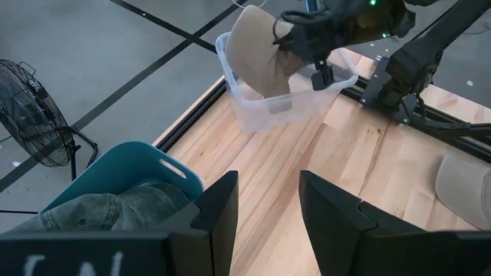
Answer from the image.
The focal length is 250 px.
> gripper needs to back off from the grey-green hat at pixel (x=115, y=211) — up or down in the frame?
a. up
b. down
a.
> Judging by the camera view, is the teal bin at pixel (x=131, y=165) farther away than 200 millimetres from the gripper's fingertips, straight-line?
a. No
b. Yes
b.
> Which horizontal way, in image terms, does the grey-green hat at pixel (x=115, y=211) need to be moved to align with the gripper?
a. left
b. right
b.
